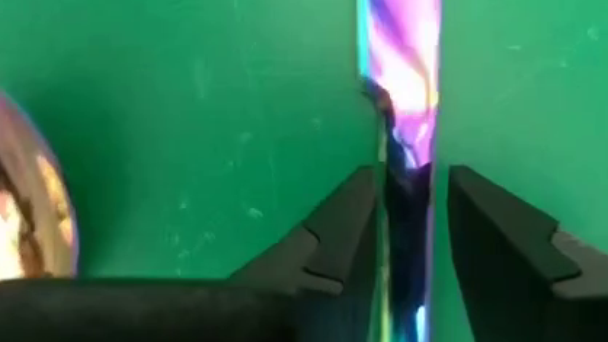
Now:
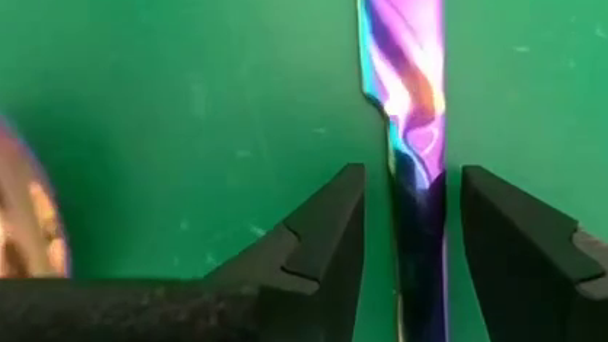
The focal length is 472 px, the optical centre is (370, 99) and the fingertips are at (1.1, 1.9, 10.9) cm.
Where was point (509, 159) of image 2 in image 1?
[497, 154]
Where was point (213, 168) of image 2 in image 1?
[211, 149]
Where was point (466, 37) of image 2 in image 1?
[461, 36]
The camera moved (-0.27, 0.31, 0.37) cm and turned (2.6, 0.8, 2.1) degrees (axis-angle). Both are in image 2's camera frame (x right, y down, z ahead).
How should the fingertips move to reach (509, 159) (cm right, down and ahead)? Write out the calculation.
Same point in image 1: (497, 154)
Lens distortion: small
Corrected for the turn = (497, 154) rotated by (-2.6, -0.8, -2.1) degrees = (493, 171)
Disparity in x = 493 - 509 = -16 px
Pixels from centre = 493 - 370 = 123 px
Depth = (focal length * move right - pixels from centre * move ahead) / disparity = (472 * (-0.27) - 123 * 0.37) / (-16) = (-127.44 - 45.51) / (-16) = -172.95 / (-16) = 10.8 cm
Right of the camera = (x - centre x) * depth / focal length = (509 - 370) * 10.8 / 472 = 3.2 cm
Down from the camera = (y - centre y) * depth / focal length = (159 - 99) * 10.8 / 472 = 1.4 cm
From the fingertips = (right, down, depth) - fingertips = (3.2, 1.4, 10.8) - (1.1, 1.9, 10.9) = (2.1, -0.5, -0.1) cm
Would closing now pinch that exact spot? maybe
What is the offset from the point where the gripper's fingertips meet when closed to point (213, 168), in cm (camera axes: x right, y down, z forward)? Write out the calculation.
Same point in image 1: (211, 149)
Lens distortion: small
Corrected for the turn = (211, 149) rotated by (-2.6, -0.8, -2.1) degrees = (205, 177)
Disparity in y = 177 - 168 = 9 px, too small to triangulate
Estimated depth ≈ 10.1 cm
Right of the camera = (x - centre x) * depth / focal length = (213 - 370) * 10.1 / 472 = -3.4 cm
Down from the camera = (y - centre y) * depth / focal length = (168 - 99) * 10.1 / 472 = 1.5 cm
From the fingertips = (right, down, depth) - fingertips = (-3.4, 1.5, 10.1) - (1.1, 1.9, 10.9) = (-4.5, -0.4, -0.8) cm
Would closing now pinch that exact spot? maybe
